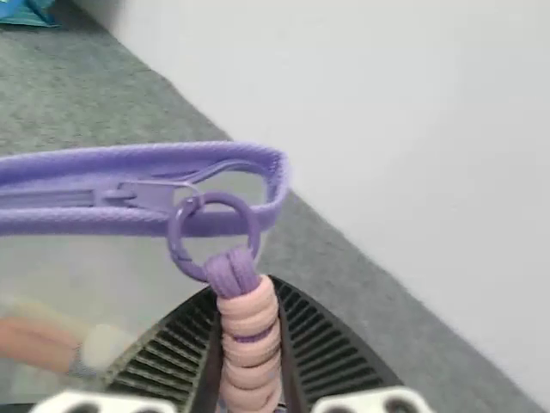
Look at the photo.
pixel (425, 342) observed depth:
47.0 centimetres.
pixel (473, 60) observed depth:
38.9 centimetres.
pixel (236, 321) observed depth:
9.9 centimetres.
